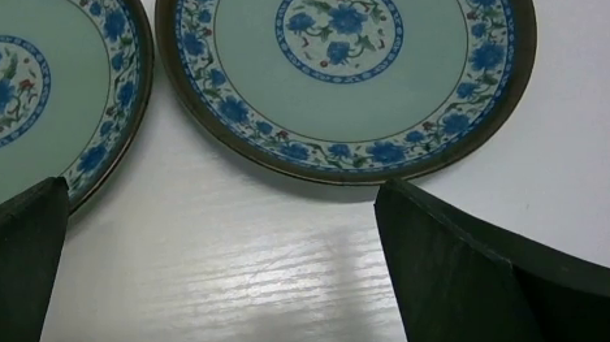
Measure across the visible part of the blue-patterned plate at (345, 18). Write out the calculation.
Actual size ≈ 15.0 cm
Opposite edges: (156, 26), (535, 26)
Apparent size = 535 − 156 = 379 px
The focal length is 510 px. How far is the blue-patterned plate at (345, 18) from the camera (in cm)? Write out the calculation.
Distance from the camera = focal length × actual size ÷ apparent size = 510 × 15.0 ÷ 379 = 20.2 cm
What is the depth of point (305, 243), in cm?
18.4
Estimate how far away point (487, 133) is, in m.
0.184
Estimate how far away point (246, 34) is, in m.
0.219
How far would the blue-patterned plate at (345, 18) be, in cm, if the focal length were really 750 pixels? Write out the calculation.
Distance from the camera = focal length × actual size ÷ apparent size = 750 × 15.0 ÷ 379 = 29.7 cm
